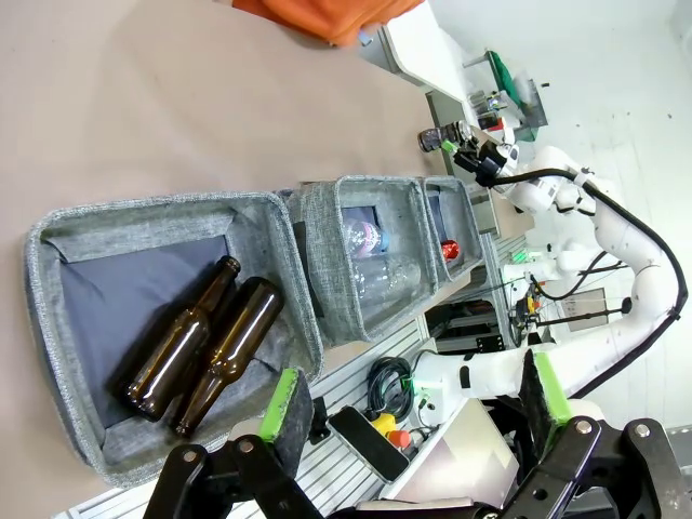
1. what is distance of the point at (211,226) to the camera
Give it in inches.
17.1 in.
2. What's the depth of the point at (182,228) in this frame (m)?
0.404 m.
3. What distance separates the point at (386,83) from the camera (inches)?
36.0 in.
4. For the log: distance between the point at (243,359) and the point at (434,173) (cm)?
80.5 cm.
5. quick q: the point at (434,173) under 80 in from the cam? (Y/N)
Y.
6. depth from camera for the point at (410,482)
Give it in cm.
82.5 cm.
